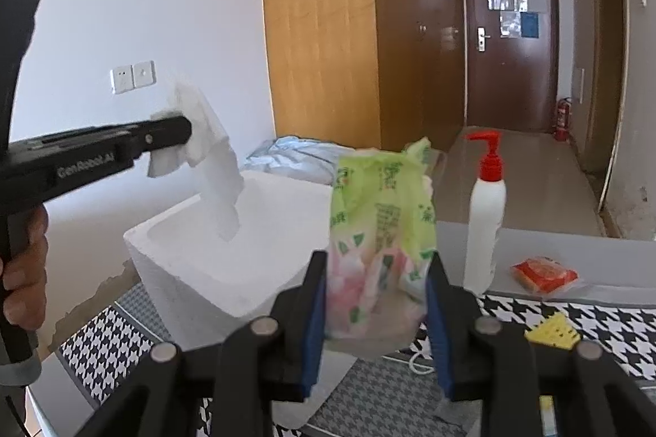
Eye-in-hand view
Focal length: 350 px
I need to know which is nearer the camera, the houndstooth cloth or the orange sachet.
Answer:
houndstooth cloth
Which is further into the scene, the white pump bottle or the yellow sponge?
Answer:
white pump bottle
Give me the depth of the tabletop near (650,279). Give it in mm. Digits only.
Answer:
360
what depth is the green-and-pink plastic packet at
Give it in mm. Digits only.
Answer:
112
